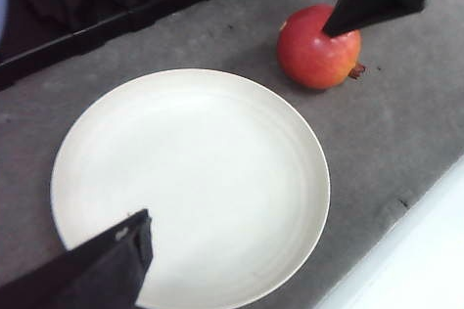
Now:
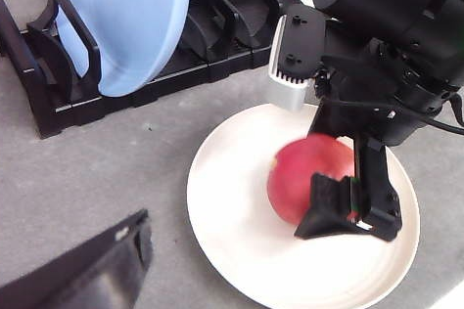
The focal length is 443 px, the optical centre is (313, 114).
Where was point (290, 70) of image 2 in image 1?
moved
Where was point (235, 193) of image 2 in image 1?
[118, 184]
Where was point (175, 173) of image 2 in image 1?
[42, 172]
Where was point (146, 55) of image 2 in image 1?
out of view
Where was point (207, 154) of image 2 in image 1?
[76, 146]
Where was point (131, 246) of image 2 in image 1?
on the gripper
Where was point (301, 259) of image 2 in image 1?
[201, 248]
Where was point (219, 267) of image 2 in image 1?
hidden
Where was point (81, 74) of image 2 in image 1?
out of view
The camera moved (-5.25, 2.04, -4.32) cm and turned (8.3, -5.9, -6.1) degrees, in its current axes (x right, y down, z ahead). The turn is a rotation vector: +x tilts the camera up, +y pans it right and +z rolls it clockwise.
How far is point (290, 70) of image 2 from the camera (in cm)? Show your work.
Match in image 1: it moved, so can't triangulate
Depth by eye: about 24.5 cm
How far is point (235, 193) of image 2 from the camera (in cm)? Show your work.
Match in image 1: (118, 184)
Lens distortion: small
Corrected for the turn = (118, 184) rotated by (-8.3, 5.9, 6.1) degrees = (156, 229)
Disparity in x = 156 - 235 = -79 px
Pixels from centre = 156 - 313 = -157 px
Depth = (focal length * move right - pixels from centre * move ahead) / disparity = (443 * (-5.25) - (-157) * (-4.32)) / (-79) = (-2325.75 - 678.24) / (-79) = -3003.99 / (-79) = 38.0 cm
